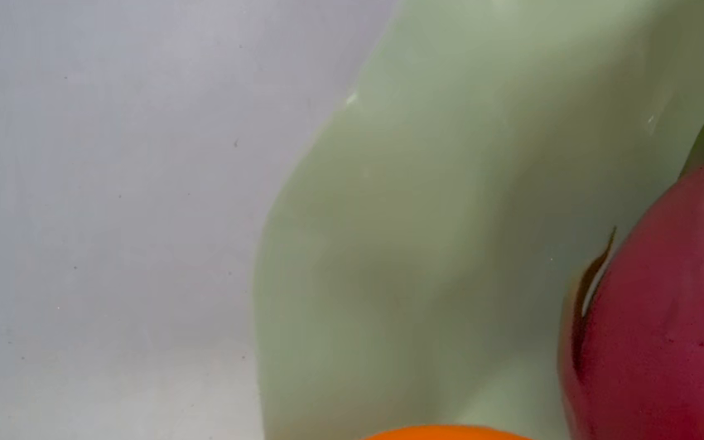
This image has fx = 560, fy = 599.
pixel (x=694, y=209) depth ... 102 mm
nearest to cam (pixel (x=175, y=429)|pixel (x=359, y=192)) ... pixel (x=359, y=192)
pixel (x=178, y=228) / pixel (x=694, y=209) distance ... 162 mm
sensor-to-pixel (x=178, y=228) distance ... 206 mm
more distant: pixel (x=388, y=95) or pixel (x=199, y=268) ... pixel (x=199, y=268)
